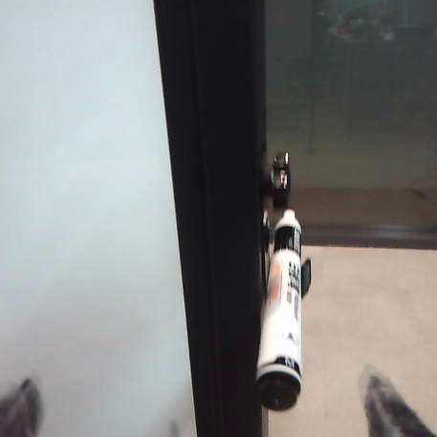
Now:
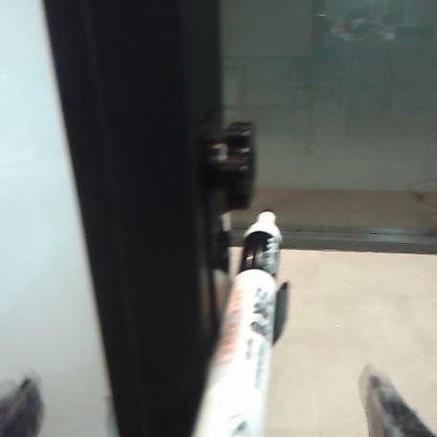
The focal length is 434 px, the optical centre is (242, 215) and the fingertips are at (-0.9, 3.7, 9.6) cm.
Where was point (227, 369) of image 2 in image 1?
[277, 308]
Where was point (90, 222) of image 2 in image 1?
[186, 220]
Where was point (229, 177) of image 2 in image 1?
[276, 192]
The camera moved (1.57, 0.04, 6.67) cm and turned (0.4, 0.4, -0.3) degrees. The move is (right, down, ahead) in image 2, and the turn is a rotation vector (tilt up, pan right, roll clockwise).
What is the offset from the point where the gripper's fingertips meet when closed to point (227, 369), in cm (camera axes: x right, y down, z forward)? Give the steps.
In image 1: (277, 308)
Lens distortion: small
Corrected for the turn = (277, 308) rotated by (-0.4, -0.4, 0.3) degrees = (274, 311)
Shift in y = 311 - 369 = -58 px
Pixels from centre = 311 - 215 = 96 px
Depth = (focal length * move down - pixels from centre * move ahead) / shift = (434 * 0.04 - 96 * 6.67) / (-58) = (17.36 - 640.32) / (-58) = -622.96 / (-58) = 10.7 cm
Right of the camera = (x - centre x) * depth / focal length = (227 - 242) * 10.7 / 434 = -0.4 cm
Down from the camera = (y - centre y) * depth / focal length = (369 - 215) * 10.7 / 434 = 3.8 cm
From the fingertips = (right, down, depth) - fingertips = (-0.4, 3.8, 10.7) - (-0.9, 3.7, 9.6) = (0.5, 0.1, 1.1) cm
Is that point where the fingertips would close? maybe
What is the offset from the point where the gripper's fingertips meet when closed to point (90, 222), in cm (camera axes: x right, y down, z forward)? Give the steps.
In image 1: (186, 220)
Lens distortion: small
Corrected for the turn = (186, 220) rotated by (-0.4, -0.4, 0.3) degrees = (183, 223)
Shift in x = 183 - 90 = 93 px
Pixels from centre = 183 - 242 = -59 px
Depth = (focal length * move right - pixels from centre * move ahead) / shift = (434 * 1.57 - (-59) * 6.67) / 93 = (681.38 - (-393.53)) / 93 = 1074.91 / 93 = 11.6 cm
Right of the camera = (x - centre x) * depth / focal length = (90 - 242) * 11.6 / 434 = -4.1 cm
Down from the camera = (y - centre y) * depth / focal length = (222 - 215) * 11.6 / 434 = 0.2 cm
From the fingertips = (right, down, depth) - fingertips = (-4.1, 0.2, 11.6) - (-0.9, 3.7, 9.6) = (-3.2, -3.5, 2.0) cm
Is that point where the fingertips would close? no
